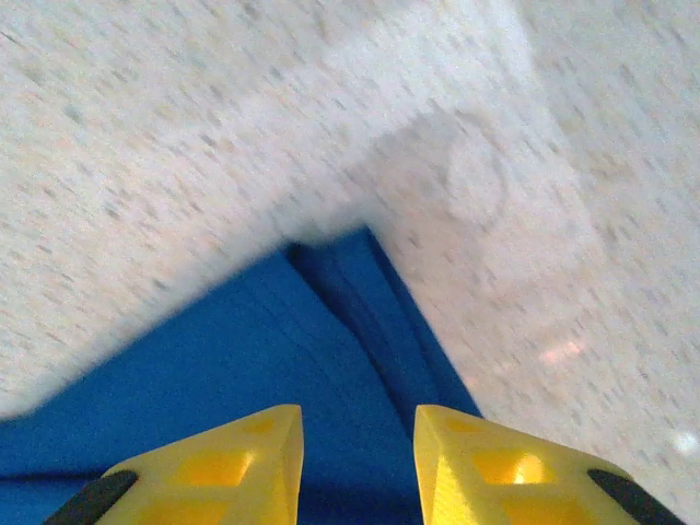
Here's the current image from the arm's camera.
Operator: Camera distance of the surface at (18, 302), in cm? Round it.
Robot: 17
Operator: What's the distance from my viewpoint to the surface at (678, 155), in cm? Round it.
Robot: 13
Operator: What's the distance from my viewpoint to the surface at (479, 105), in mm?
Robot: 133
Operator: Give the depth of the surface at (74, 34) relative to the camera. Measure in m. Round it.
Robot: 0.14
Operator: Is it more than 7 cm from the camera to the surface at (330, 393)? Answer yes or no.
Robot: Yes
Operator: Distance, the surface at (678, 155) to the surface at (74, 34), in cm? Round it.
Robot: 20
